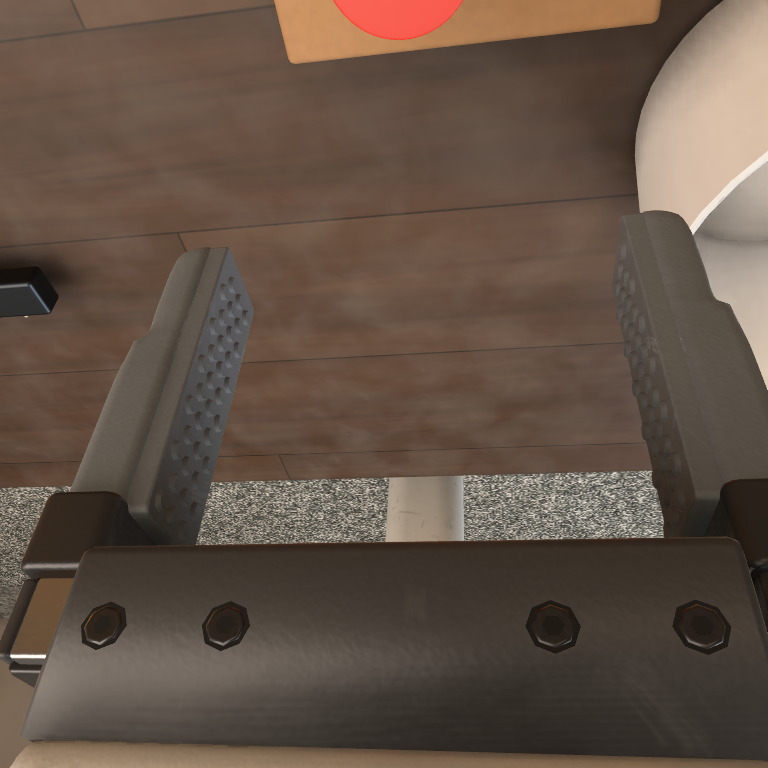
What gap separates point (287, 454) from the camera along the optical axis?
60.3 centimetres

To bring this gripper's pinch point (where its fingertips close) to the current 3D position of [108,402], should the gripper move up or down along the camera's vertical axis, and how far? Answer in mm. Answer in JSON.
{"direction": "down", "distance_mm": 25}

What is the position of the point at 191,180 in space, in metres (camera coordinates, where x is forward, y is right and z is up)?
(0.394, -0.109, 0.115)

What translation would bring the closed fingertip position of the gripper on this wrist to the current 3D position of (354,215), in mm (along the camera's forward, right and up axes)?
(277, -24, 76)

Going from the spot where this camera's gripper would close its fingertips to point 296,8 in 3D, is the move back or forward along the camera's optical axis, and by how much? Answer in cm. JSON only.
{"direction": "forward", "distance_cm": 14.7}

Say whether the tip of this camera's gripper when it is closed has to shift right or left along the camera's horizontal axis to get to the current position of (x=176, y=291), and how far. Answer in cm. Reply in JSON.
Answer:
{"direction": "left", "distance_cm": 4.3}

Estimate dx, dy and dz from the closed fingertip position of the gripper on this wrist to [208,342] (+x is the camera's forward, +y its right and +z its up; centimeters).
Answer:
(-1.3, -3.6, -1.5)

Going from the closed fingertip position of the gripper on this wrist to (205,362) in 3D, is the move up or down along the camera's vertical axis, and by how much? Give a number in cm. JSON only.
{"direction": "down", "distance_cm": 1.8}

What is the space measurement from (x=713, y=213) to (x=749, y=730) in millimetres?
383

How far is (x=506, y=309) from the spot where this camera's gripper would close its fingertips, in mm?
337

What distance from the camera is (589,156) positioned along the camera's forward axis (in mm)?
368

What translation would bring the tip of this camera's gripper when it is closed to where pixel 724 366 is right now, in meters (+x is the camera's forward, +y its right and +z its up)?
(-0.036, 0.038, -0.020)

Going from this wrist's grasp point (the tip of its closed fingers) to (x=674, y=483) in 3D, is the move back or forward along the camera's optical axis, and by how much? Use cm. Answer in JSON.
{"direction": "back", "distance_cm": 3.7}

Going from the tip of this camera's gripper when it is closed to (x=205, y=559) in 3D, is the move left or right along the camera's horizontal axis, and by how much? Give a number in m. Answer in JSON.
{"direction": "left", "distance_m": 0.026}

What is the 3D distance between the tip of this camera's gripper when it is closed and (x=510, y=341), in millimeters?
360

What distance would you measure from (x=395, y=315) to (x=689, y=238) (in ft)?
1.178

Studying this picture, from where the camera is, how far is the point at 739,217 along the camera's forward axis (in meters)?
0.386

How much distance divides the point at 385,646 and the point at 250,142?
35.2 cm

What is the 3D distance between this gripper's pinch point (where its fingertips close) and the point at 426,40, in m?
0.194

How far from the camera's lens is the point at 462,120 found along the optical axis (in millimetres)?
356
